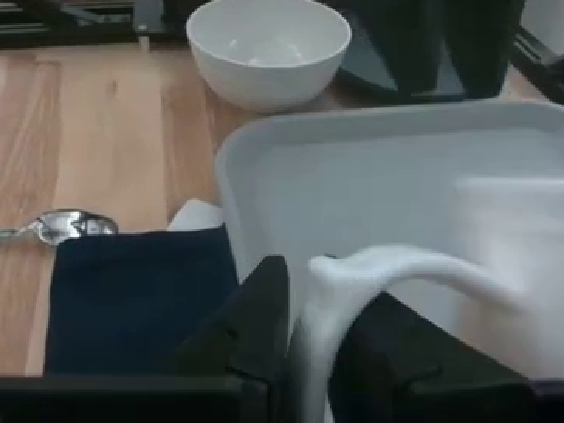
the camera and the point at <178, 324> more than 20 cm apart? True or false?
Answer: true
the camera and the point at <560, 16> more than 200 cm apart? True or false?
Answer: true
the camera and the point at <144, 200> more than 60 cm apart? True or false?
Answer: false
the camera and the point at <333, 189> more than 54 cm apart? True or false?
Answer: false
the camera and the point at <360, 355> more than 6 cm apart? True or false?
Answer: true
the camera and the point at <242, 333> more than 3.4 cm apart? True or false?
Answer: true
